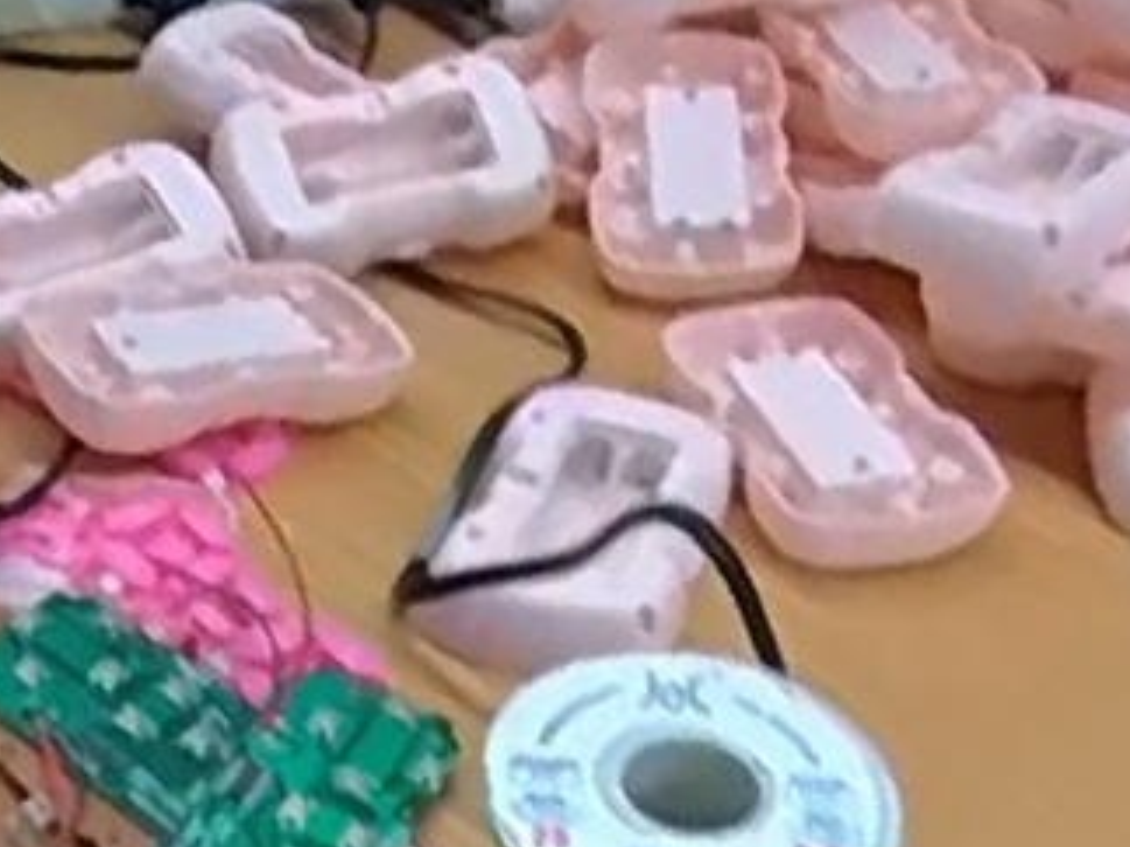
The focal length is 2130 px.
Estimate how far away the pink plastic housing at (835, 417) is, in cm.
49.8
